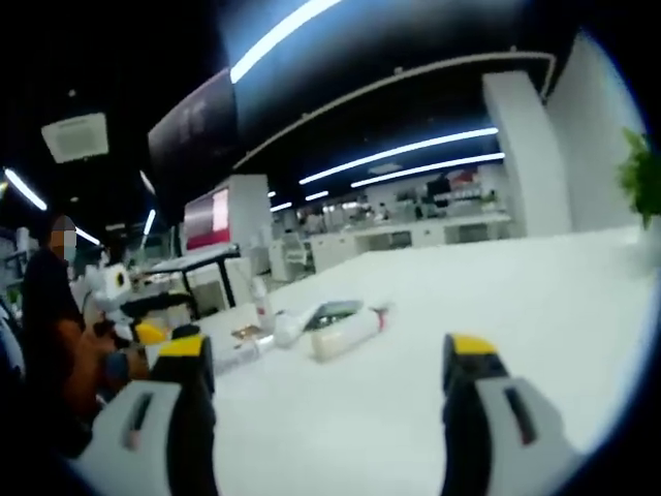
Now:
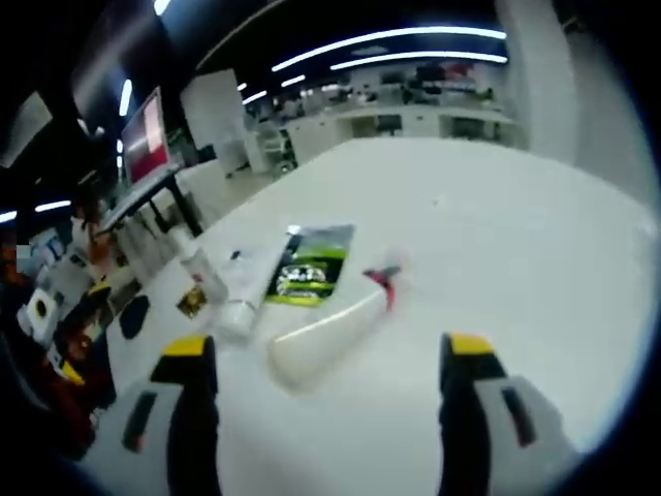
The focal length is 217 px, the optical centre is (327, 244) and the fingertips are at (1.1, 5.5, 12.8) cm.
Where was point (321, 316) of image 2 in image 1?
[345, 322]
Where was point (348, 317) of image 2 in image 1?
[356, 324]
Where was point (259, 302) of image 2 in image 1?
[301, 329]
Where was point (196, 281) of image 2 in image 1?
[259, 314]
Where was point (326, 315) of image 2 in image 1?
[348, 322]
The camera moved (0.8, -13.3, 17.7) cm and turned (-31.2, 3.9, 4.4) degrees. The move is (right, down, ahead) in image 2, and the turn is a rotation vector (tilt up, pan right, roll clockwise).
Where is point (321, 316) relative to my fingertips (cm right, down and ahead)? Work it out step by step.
Same point in image 1: (345, 322)
Lens distortion: small
Without the rotation = (345, 322) rotated by (31.2, -3.9, -4.4) degrees = (331, 199)
Parallax in y = 199 − 316 = -117 px
Pixels from centre = 199 − 244 = -45 px
Depth = (focal length × move down − pixels from centre × move ahead) ÷ parallax = (217 × (-13.3) − (-45) × 17.7) ÷ (-117) = (-2886.1 − (-796.5)) ÷ (-117) = -2089.6 ÷ (-117) = 17.9 cm
Right of the camera ≈ -0.5 cm
Down from the camera ≈ 6.3 cm
From the fingertips = (right, down, depth) − fingertips = (-0.5, 6.3, 17.9) − (1.1, 5.5, 12.8) = (-1.6, 0.8, 5.1) cm
Is that point where the fingertips would close? no
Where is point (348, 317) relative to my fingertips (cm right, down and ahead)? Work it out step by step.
Same point in image 1: (356, 324)
Lens distortion: small
Without the rotation = (356, 324) rotated by (31.2, -3.9, -4.4) degrees = (341, 200)
Parallax in y = 200 − 317 = -117 px
Pixels from centre = 200 − 244 = -44 px
Depth = (focal length × move down − pixels from centre × move ahead) ÷ parallax = (217 × (-13.3) − (-44) × 17.7) ÷ (-117) = (-2886.1 − (-778.8)) ÷ (-117) = -2107.3 ÷ (-117) = 18.0 cm
Right of the camera ≈ 1.8 cm
Down from the camera ≈ 6.4 cm
From the fingertips = (right, down, depth) − fingertips = (1.8, 6.4, 18.0) − (1.1, 5.5, 12.8) = (0.7, 0.9, 5.2) cm
Is that point where the fingertips would close? no
